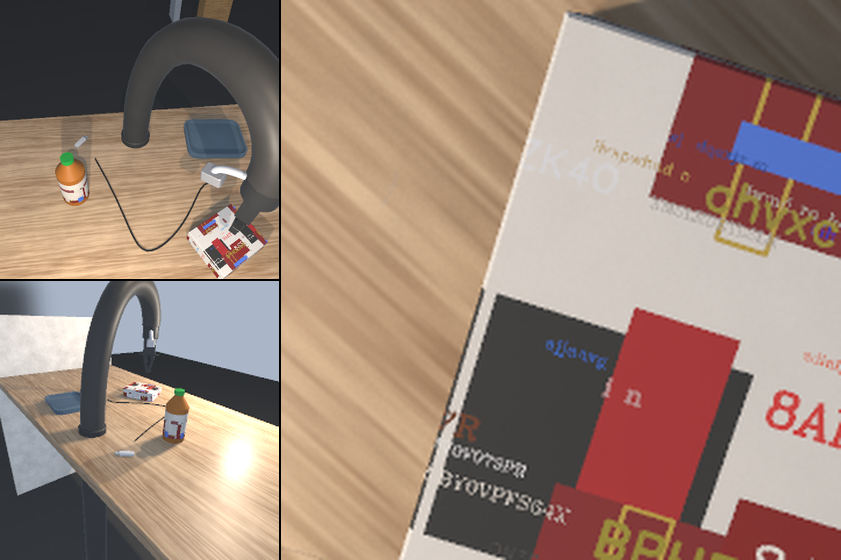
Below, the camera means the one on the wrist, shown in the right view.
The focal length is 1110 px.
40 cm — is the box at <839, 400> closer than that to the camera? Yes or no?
Yes.
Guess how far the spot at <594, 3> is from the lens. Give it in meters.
Looks like 0.226 m.
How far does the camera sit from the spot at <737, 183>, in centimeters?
I'd say 19.3 cm.
